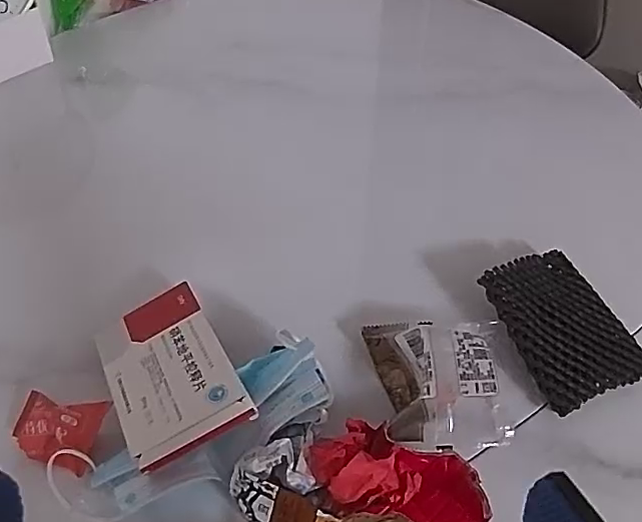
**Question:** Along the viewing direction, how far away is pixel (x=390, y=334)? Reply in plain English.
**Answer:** I'd say 0.431 metres.

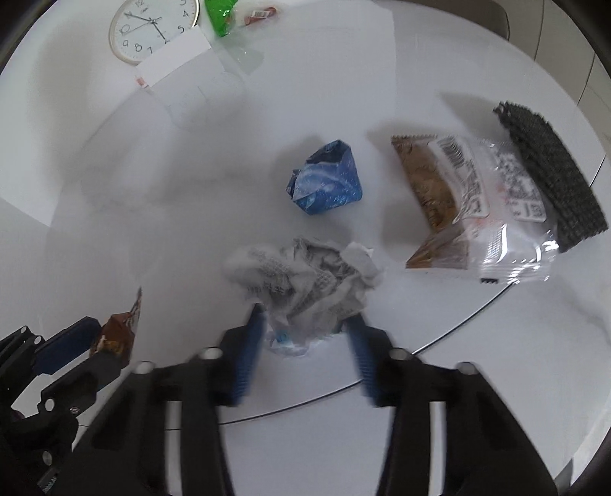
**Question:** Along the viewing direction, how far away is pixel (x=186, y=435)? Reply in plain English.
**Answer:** I'd say 0.040 metres.

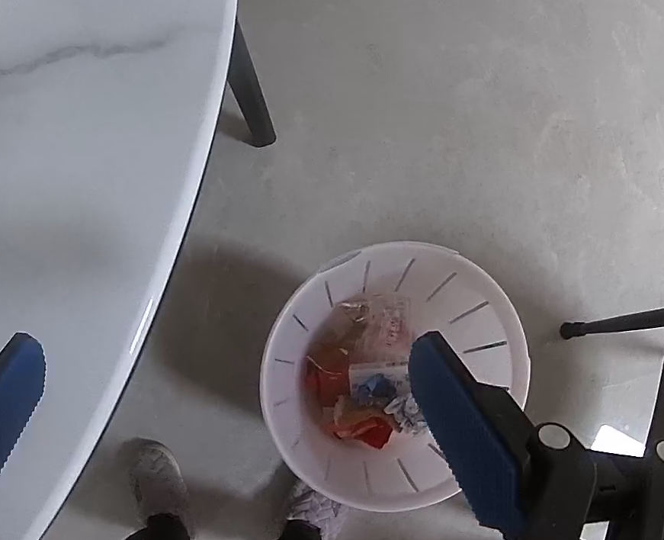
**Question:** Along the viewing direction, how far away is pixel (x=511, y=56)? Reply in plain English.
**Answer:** I'd say 1.117 metres.

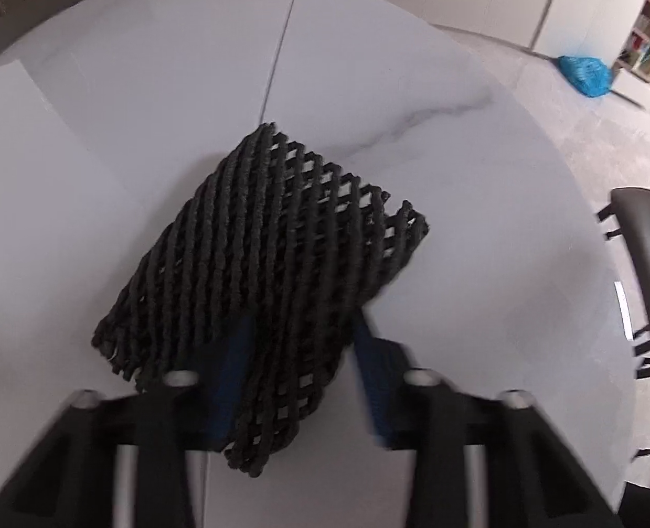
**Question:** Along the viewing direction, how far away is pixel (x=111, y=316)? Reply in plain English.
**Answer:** I'd say 0.117 metres.

